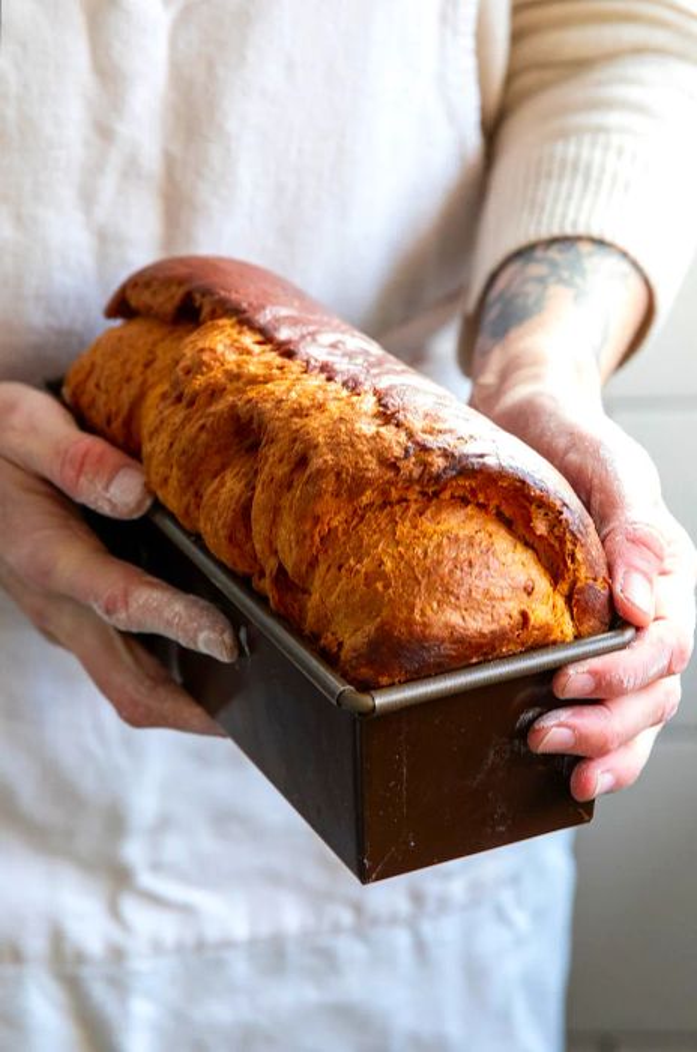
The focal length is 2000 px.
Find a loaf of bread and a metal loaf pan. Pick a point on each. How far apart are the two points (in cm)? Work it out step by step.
Loaf of bread: at (340, 474), depth ≈ 76.2 cm
Metal loaf pan: at (374, 737), depth ≈ 71.5 cm
Difference in the image plane ≈ 9.6 cm
Depth difference = 76.2 - 71.5 = 4.7 cm
Straight-line distance = √(difference in the image plane² + depth difference²) = √(9.6² + 4.7²) = 10.7 cm
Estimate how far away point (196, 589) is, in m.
0.870
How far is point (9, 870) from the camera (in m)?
1.077
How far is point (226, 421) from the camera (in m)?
0.843
